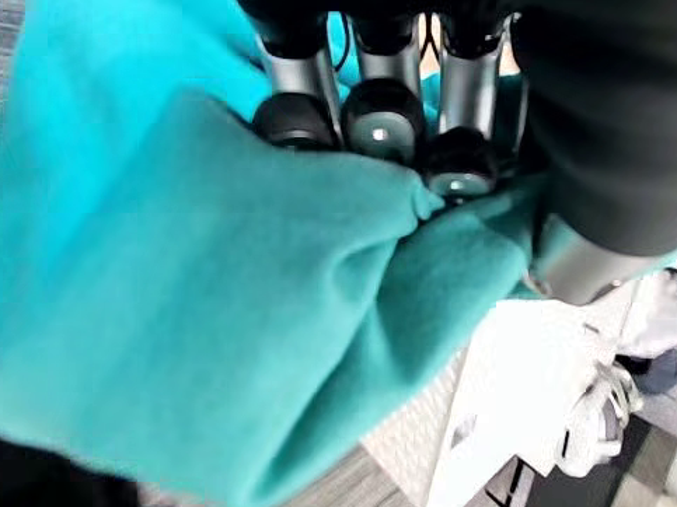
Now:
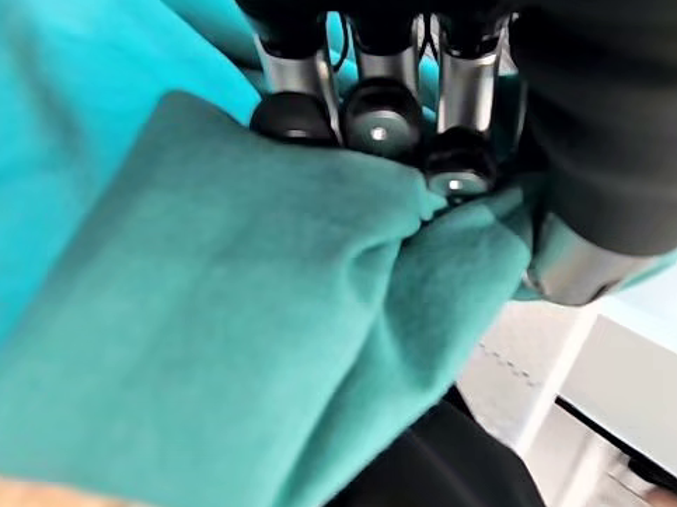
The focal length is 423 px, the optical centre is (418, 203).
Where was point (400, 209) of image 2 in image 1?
moved
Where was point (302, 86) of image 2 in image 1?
on the gripper
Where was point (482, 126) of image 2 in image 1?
on the gripper
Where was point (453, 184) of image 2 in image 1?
moved
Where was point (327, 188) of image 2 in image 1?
moved
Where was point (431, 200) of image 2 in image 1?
moved
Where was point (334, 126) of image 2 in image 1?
on the gripper
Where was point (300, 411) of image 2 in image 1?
moved
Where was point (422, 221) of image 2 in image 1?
moved
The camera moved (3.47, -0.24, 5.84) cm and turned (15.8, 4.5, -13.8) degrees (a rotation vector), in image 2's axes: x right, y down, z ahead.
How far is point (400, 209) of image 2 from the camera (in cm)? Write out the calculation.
Same point in image 1: it moved, so can't triangulate
Depth ~ 9.4 cm
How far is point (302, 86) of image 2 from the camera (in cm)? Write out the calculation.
Same point in image 1: it moves with the camera, so can't triangulate
Depth ~ 10.6 cm
